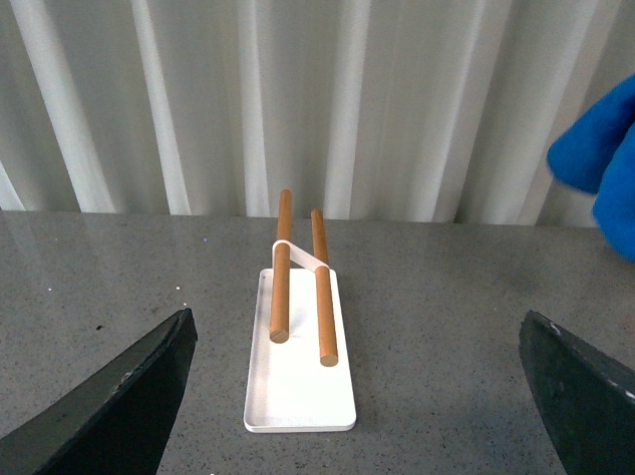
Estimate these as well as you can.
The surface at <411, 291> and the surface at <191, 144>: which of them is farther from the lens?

The farther one is the surface at <191, 144>.

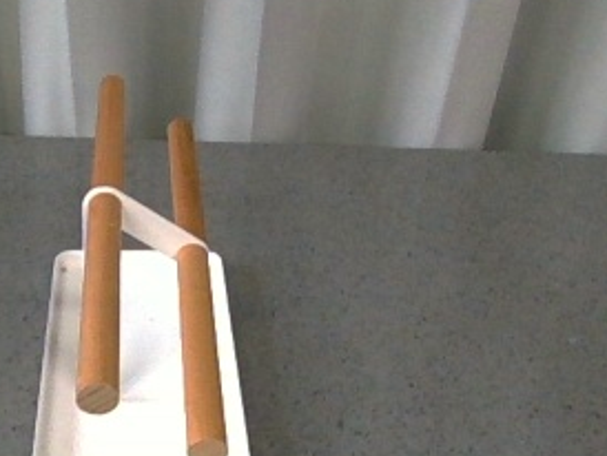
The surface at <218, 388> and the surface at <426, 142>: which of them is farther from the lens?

The farther one is the surface at <426, 142>.

